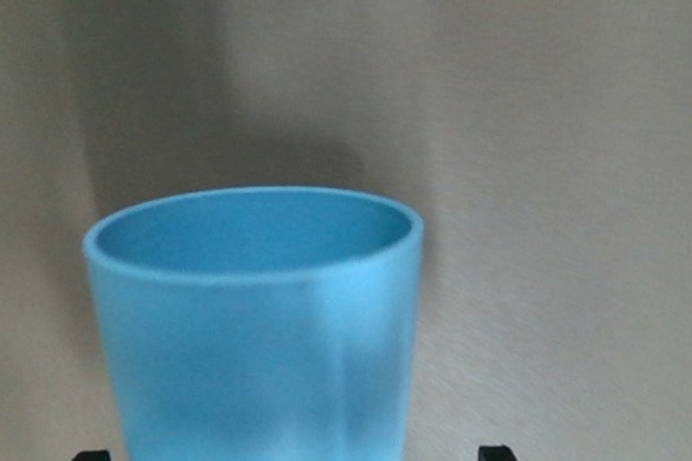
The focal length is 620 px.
To have my jaws aim straight at the cup, which way in my camera view: up or down?
=> The gripper should go up.
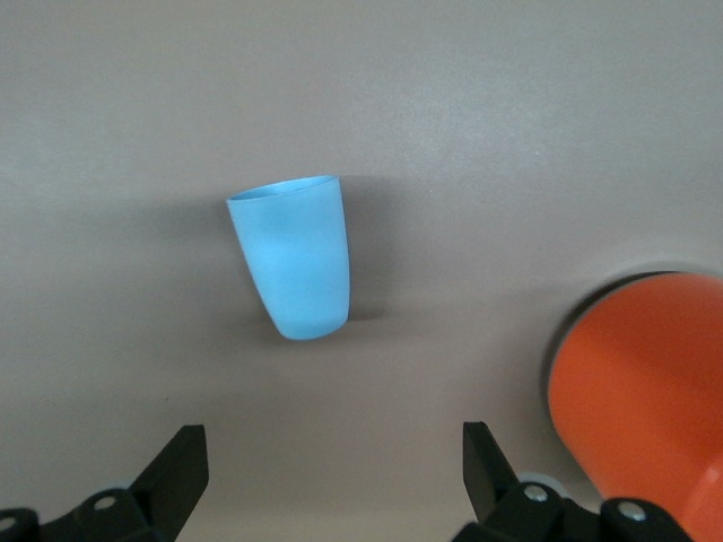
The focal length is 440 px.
To have my jaws aim straight at the cup near (x=289, y=226), which way in my camera view: up or down?
=> The gripper should go up.
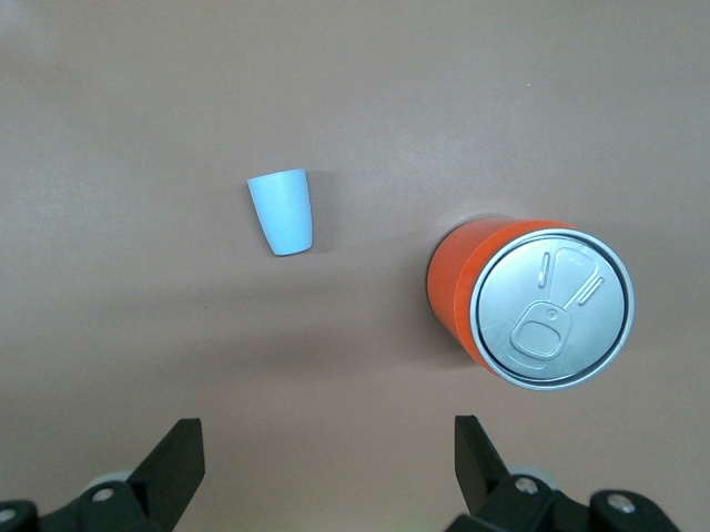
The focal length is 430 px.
To have my jaws aim straight at the cup near (x=280, y=194), which way in my camera view: up or down?
=> The gripper should go up.
